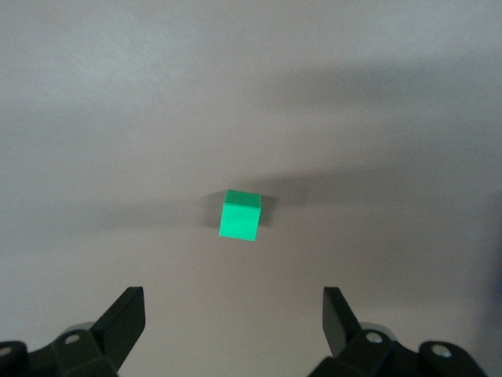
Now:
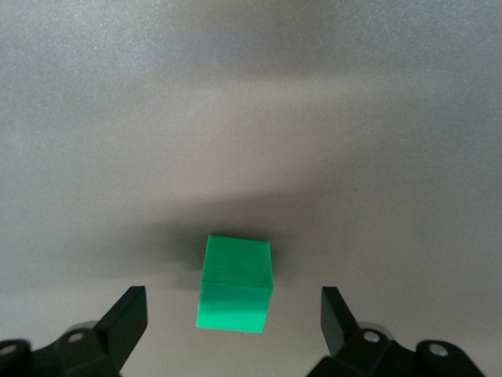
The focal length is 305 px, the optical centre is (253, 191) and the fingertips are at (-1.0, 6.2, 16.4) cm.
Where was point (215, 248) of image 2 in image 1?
[230, 194]
